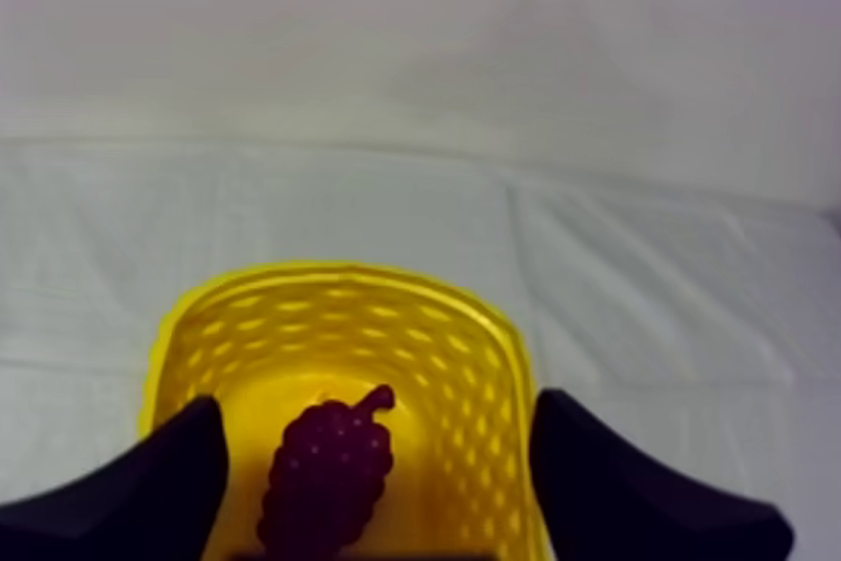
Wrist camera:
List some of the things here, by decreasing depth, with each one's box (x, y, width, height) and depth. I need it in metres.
yellow plastic basket: [140, 263, 407, 298], 0.324 m
purple toy grapes: [258, 385, 137, 176], 0.319 m

